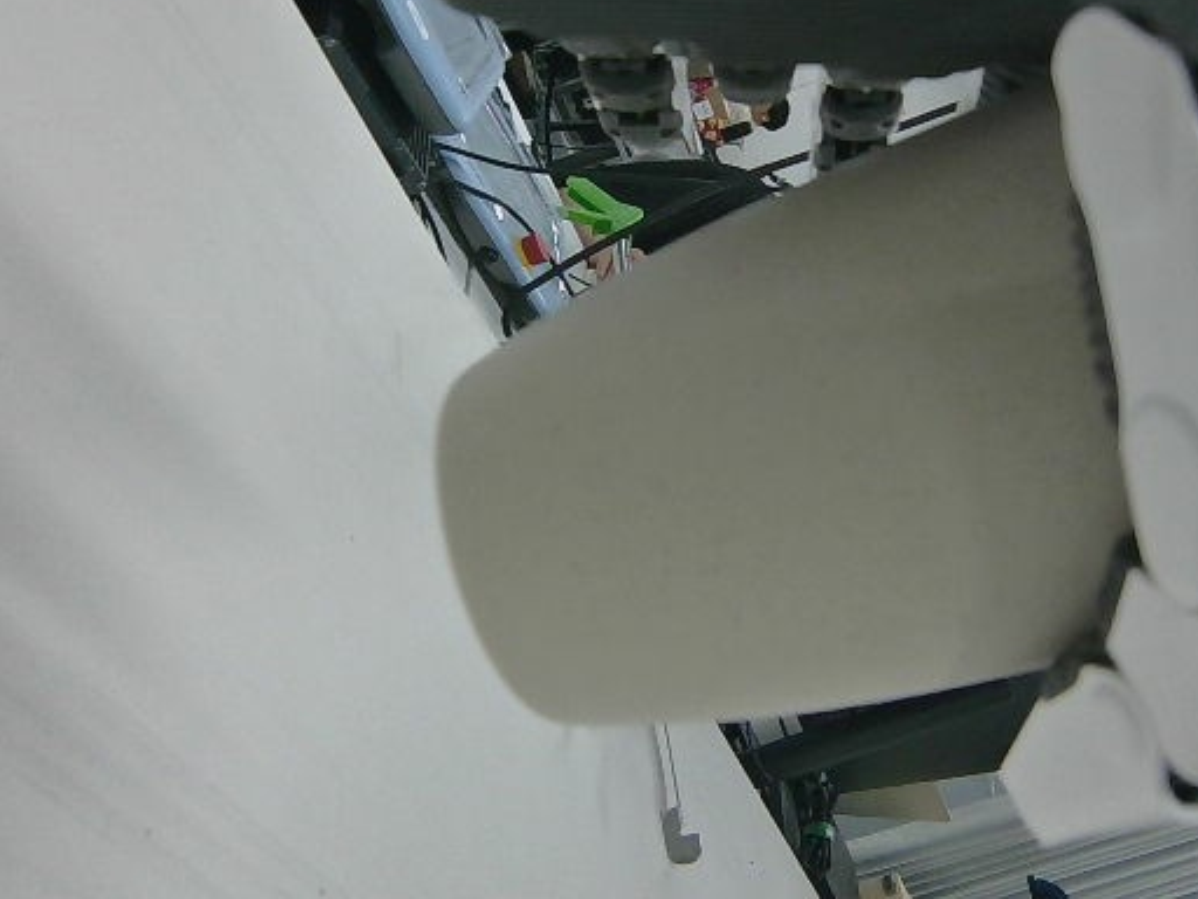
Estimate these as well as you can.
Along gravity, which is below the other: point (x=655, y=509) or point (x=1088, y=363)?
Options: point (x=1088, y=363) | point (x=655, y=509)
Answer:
point (x=655, y=509)
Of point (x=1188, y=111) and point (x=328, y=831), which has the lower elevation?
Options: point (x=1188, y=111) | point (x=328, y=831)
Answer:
point (x=328, y=831)
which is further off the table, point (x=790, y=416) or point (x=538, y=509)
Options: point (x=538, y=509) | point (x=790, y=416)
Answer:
point (x=790, y=416)
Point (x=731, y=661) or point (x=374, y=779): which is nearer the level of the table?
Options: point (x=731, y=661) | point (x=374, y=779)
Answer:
point (x=374, y=779)
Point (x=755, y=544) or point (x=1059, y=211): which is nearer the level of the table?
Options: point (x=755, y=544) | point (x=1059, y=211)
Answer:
point (x=755, y=544)
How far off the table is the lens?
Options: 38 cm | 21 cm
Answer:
21 cm
